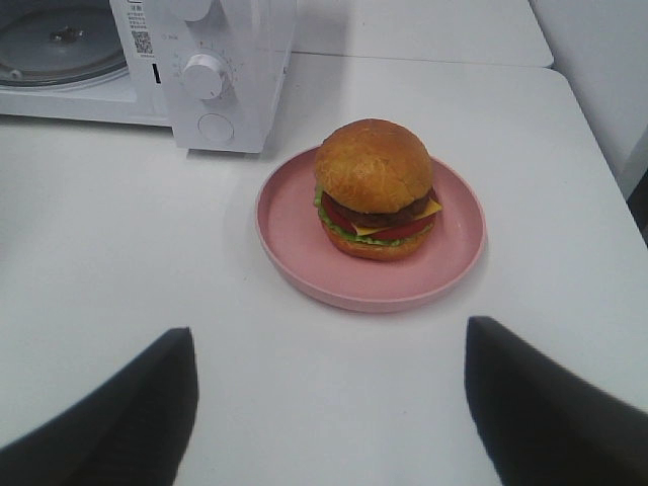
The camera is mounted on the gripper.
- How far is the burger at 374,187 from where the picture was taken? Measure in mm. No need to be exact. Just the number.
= 403
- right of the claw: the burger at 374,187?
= yep
